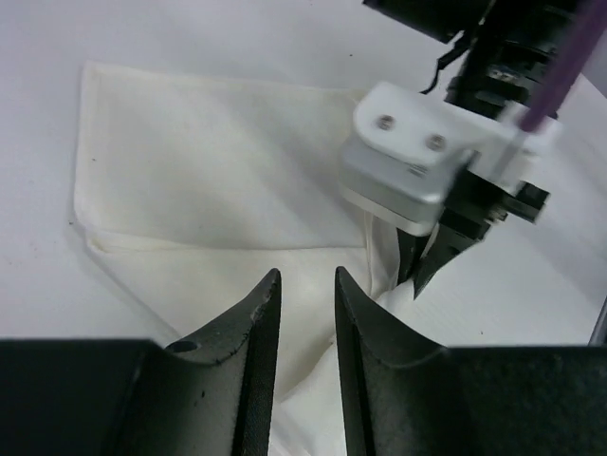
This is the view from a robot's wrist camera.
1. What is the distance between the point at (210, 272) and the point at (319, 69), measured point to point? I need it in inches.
approx 8.4 in
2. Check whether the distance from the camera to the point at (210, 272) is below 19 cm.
no
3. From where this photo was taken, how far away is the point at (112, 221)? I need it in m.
Somewhere near 0.237 m.
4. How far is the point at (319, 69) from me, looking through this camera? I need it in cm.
Approximately 34.2 cm.
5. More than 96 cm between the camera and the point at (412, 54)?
no
